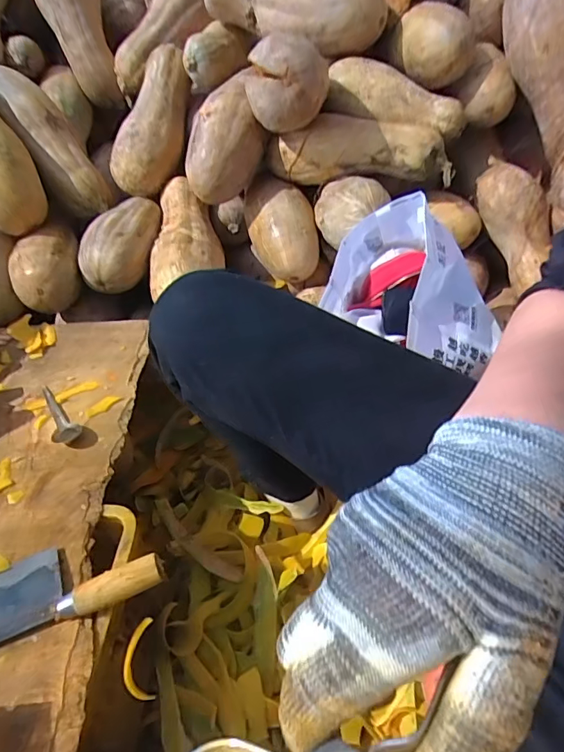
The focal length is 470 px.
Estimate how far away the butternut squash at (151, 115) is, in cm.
97.8
